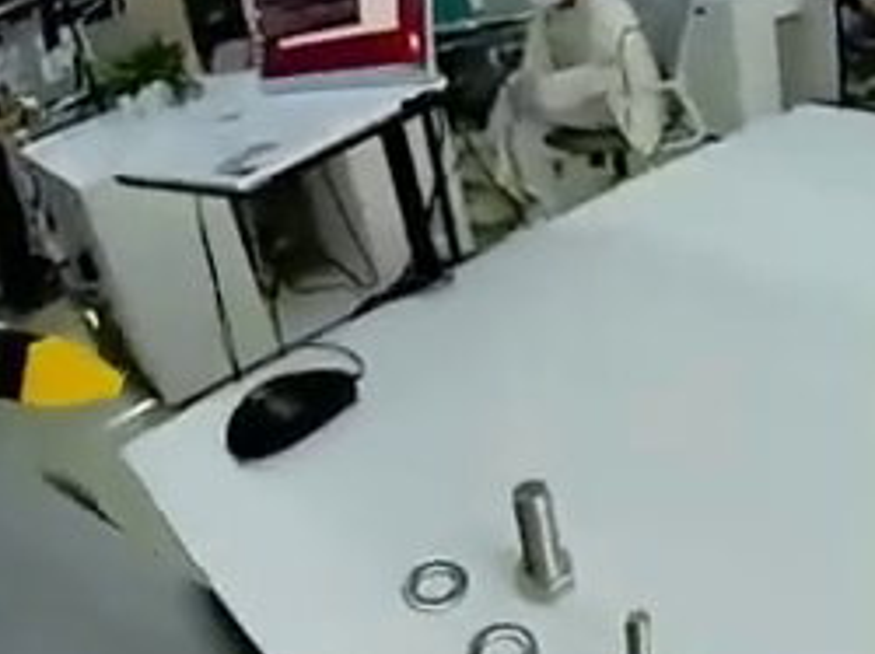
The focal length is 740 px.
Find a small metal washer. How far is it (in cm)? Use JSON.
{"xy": [505, 645], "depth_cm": 35.6}
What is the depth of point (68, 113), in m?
3.54
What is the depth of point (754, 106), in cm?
331.0
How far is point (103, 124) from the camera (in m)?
2.93
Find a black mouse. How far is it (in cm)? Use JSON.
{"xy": [288, 407], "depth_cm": 54.6}
